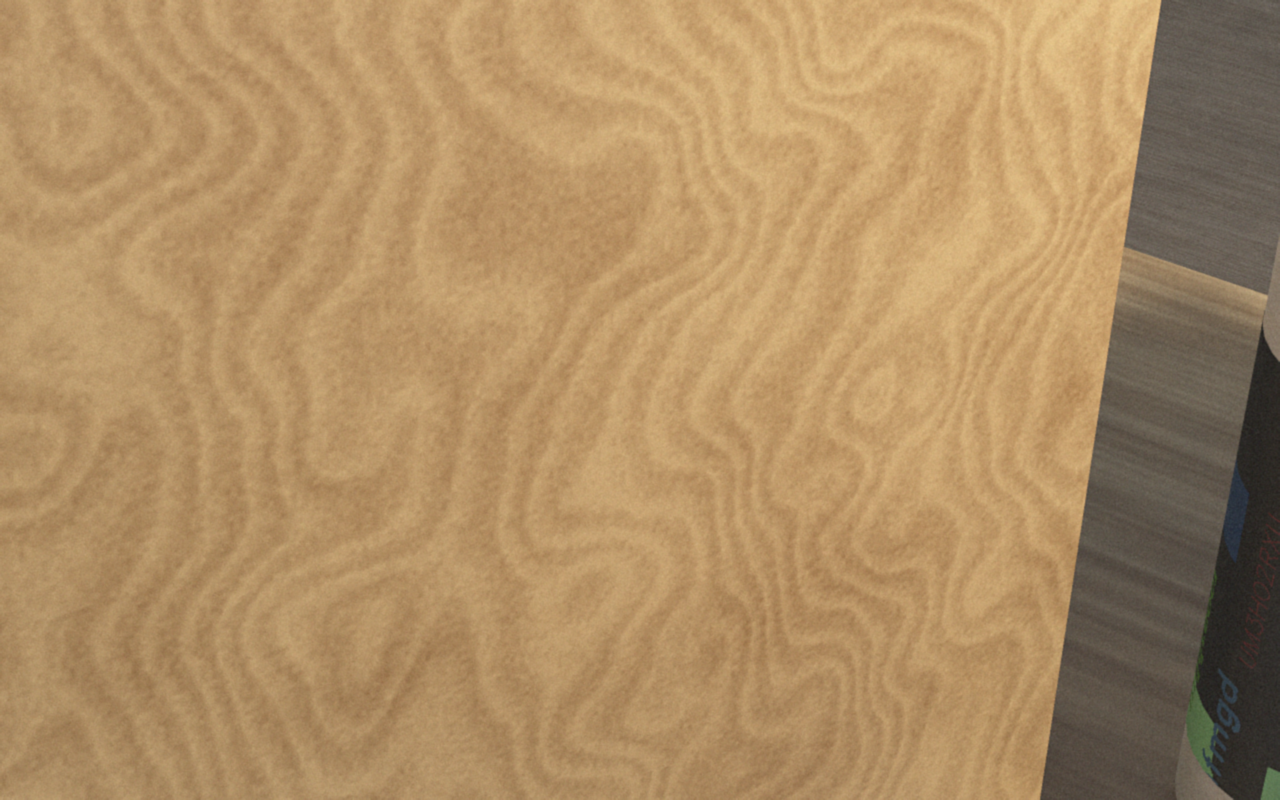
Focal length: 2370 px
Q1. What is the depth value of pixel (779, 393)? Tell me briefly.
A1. Looks like 333 mm.

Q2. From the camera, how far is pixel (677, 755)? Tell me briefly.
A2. About 357 mm from the camera.

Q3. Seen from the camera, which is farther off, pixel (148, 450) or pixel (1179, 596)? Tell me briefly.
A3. Pixel (1179, 596) is farther.

